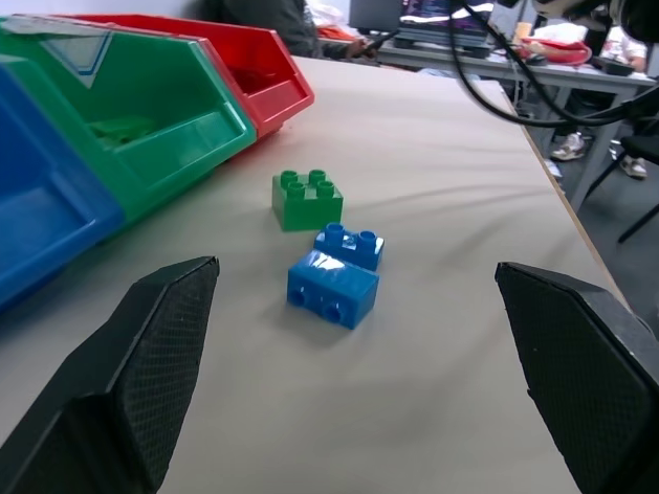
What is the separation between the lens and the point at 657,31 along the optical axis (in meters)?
0.23

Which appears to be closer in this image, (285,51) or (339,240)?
(339,240)

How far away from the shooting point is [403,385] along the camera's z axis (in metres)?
0.14

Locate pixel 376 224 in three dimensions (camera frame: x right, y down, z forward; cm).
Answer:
(2.8, -1.3, 24.4)

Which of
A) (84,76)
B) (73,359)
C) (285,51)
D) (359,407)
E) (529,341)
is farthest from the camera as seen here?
(285,51)

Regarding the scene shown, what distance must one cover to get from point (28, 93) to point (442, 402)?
0.18 metres

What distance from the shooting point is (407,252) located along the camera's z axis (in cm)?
21.9

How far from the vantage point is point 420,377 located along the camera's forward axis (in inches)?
5.83

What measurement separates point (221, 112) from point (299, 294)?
14.3 cm

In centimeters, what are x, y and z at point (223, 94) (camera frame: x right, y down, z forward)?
(-6.7, -9.6, 25.9)

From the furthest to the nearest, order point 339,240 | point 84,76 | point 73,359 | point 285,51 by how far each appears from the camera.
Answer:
point 285,51, point 84,76, point 339,240, point 73,359

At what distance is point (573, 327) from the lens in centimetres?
7.2

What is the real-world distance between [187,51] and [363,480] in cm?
25.2

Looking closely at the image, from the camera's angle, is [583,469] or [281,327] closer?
[583,469]

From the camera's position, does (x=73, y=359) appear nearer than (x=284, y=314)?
Yes

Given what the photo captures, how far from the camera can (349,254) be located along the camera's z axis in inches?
7.79

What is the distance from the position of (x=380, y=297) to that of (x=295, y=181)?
88 millimetres

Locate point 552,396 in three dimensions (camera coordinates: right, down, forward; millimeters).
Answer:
(42, 28, 77)

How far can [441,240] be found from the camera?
23.4 centimetres

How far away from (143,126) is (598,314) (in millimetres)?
267

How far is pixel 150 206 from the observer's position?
0.592ft

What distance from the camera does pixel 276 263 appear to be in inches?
7.91

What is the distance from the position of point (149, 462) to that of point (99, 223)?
0.374ft
